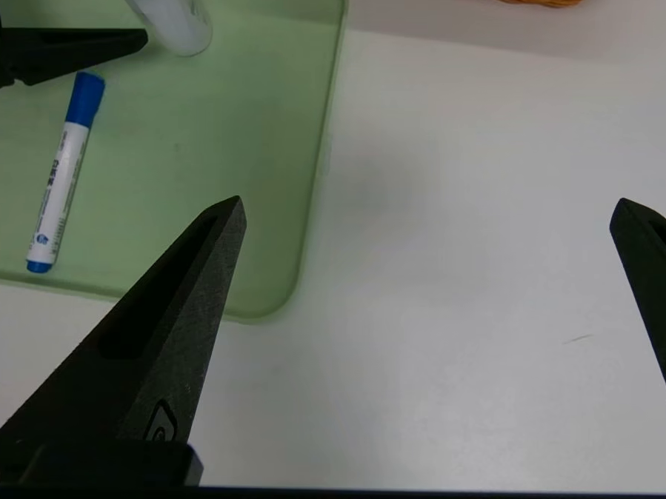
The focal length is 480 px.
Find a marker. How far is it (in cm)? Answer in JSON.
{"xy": [89, 83], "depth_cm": 34.3}
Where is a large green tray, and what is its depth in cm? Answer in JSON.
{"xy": [207, 129], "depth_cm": 35.3}
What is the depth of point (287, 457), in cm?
32.9
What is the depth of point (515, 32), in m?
0.367
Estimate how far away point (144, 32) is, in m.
0.292
